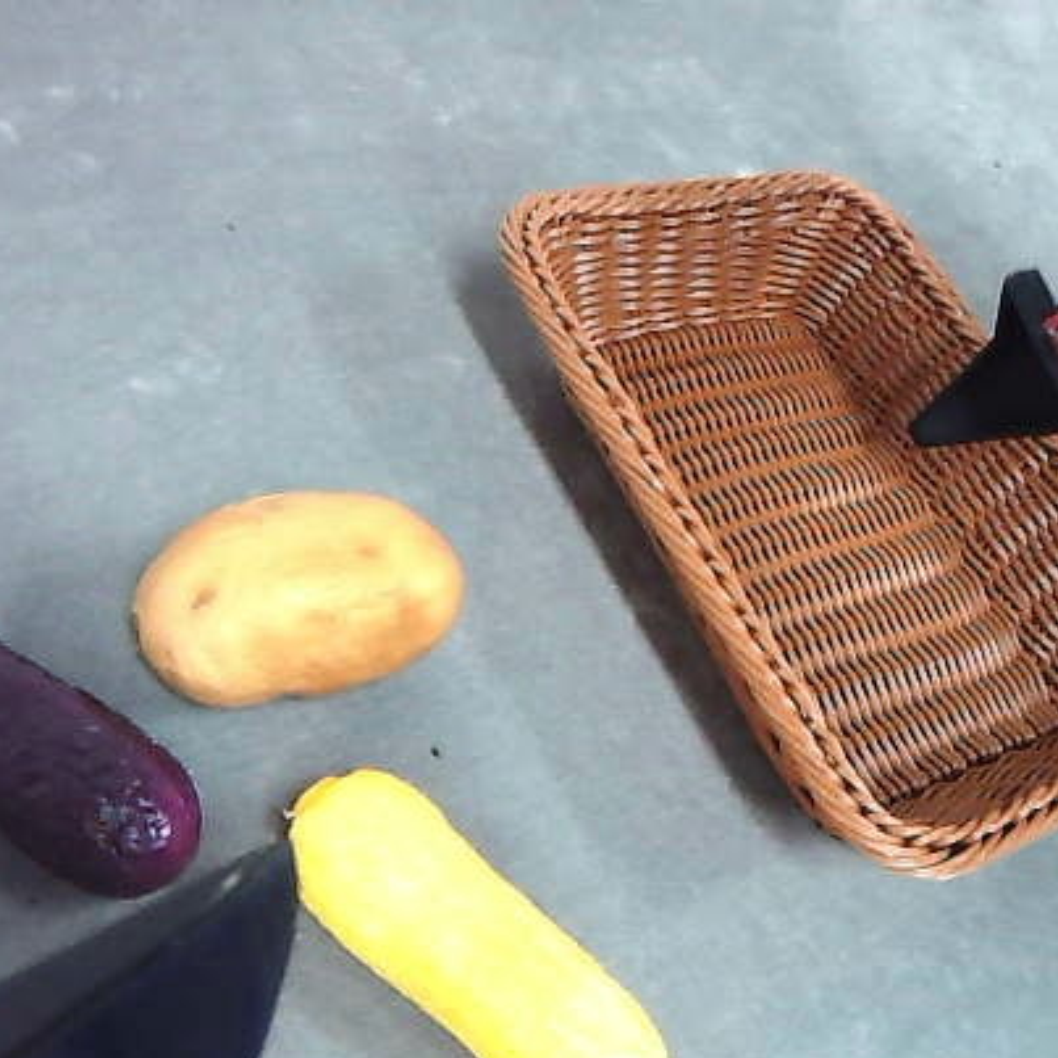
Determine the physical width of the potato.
2.4 in

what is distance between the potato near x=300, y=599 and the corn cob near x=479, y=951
4.5 in

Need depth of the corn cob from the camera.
12.7 in

